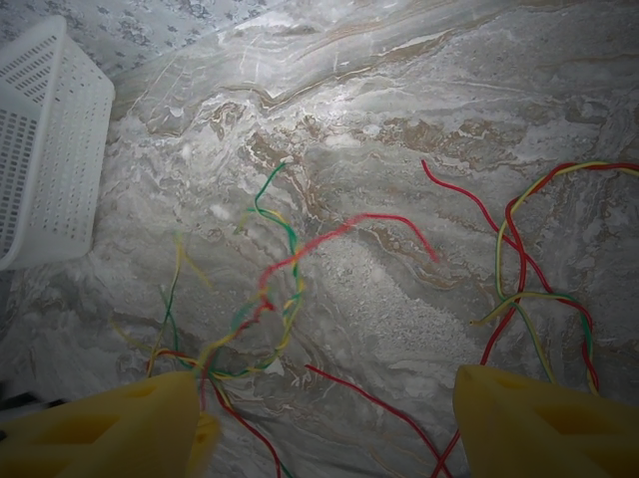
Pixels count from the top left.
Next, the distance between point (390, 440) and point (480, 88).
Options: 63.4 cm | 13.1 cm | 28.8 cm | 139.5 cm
28.8 cm

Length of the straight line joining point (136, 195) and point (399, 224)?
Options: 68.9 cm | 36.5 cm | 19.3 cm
36.5 cm

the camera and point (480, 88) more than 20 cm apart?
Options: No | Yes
Yes

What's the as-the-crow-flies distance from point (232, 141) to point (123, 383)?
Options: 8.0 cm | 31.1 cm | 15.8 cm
31.1 cm

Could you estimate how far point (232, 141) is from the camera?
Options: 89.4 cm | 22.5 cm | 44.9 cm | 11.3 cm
44.9 cm

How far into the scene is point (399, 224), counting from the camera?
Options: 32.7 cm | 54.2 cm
32.7 cm

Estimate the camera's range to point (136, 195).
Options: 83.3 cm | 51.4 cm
51.4 cm

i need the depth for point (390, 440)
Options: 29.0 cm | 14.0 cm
29.0 cm

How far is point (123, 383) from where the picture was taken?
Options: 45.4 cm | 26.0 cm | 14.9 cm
45.4 cm

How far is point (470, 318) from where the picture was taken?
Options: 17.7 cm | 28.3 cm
28.3 cm

